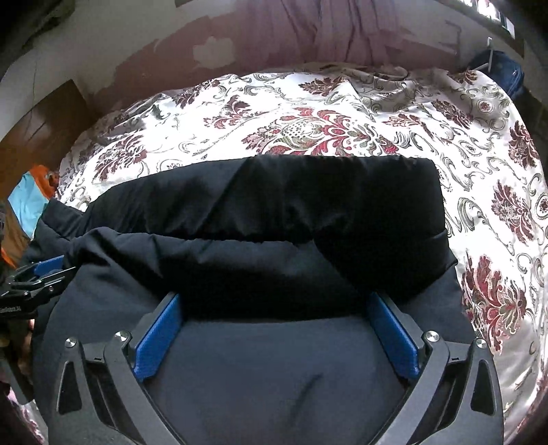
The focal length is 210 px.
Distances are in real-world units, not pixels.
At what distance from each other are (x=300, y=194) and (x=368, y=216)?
36mm

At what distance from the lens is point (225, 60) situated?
68.8cm

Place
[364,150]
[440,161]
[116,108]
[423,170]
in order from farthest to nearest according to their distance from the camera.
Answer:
[116,108] > [440,161] > [364,150] > [423,170]

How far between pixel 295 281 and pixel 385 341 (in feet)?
0.181

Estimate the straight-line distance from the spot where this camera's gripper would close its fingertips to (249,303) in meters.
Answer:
0.027

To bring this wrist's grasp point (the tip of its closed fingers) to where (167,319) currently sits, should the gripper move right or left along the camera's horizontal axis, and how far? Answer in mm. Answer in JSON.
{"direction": "left", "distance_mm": 54}

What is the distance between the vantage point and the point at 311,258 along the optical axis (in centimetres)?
10.1

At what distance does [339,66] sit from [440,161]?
1.892 ft

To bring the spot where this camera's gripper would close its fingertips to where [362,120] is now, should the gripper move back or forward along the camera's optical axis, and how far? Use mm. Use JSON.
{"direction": "forward", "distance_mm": 98}

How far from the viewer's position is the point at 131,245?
0.107 meters

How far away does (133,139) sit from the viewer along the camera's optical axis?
38.1 centimetres

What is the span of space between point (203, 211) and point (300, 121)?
0.196 m

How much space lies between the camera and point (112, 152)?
0.365 metres

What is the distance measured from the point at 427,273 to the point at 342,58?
86.9 cm

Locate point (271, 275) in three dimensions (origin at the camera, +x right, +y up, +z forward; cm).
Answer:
(-0.1, -2.0, 9.8)

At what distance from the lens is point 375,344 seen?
0.276 ft

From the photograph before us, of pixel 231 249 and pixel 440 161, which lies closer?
pixel 231 249

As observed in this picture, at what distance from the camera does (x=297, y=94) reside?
18.39 inches

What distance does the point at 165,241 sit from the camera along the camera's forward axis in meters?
0.108

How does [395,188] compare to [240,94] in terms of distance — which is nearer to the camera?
[395,188]

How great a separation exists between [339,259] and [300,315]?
0.120ft

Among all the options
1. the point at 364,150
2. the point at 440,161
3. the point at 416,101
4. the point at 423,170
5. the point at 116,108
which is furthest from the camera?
the point at 116,108

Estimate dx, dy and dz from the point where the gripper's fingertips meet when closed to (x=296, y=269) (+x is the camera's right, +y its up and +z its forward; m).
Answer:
(0.010, 0.019, -0.031)

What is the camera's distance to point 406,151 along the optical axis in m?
0.225

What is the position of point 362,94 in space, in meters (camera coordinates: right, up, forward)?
(0.238, 0.372, 0.444)

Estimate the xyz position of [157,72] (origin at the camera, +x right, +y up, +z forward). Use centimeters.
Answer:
(-60.6, 82.6, 72.7)

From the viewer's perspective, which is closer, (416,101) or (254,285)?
(254,285)
